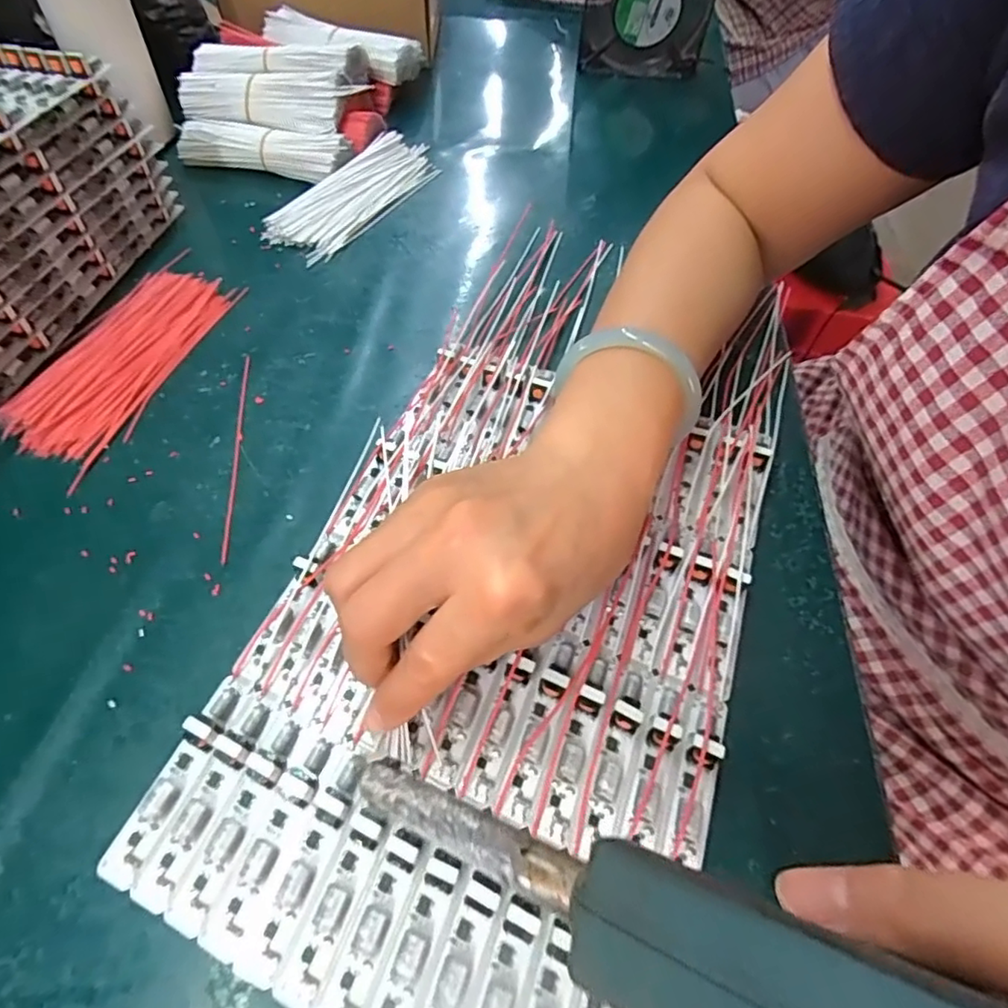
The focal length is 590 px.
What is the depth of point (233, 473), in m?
0.33
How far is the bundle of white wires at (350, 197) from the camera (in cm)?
47.9
